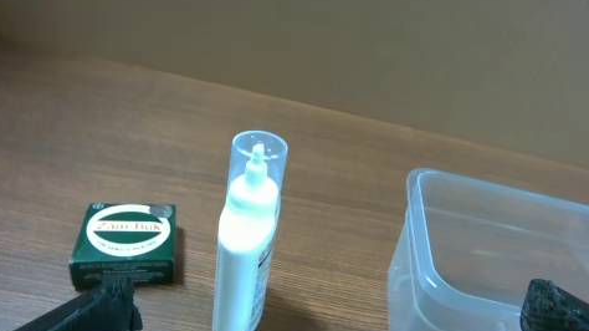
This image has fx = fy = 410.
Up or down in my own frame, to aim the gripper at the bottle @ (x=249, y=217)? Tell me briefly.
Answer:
Shift down.
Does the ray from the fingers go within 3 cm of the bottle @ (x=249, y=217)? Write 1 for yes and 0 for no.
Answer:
0
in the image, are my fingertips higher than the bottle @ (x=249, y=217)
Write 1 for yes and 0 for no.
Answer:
0.
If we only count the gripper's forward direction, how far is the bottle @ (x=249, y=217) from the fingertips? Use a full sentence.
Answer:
Counting only the direction the gripper points, the bottle @ (x=249, y=217) is ahead of the jaw tips by 10.5 cm.
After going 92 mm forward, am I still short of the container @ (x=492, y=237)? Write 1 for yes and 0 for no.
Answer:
1
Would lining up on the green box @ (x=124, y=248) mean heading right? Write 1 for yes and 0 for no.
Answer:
0
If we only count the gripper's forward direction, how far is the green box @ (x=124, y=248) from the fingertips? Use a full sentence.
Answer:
The fingertips would draw level with the green box @ (x=124, y=248) after a forward move of 14.9 cm.
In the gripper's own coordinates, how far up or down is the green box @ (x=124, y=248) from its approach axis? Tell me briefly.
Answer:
The gripper should go 10.5 cm down.
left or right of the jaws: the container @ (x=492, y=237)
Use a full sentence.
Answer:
The lateral correction needed for the container @ (x=492, y=237) is to the right.
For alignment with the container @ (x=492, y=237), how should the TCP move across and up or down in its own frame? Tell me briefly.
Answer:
Go 13.2 cm to the right and 13.1 cm down.
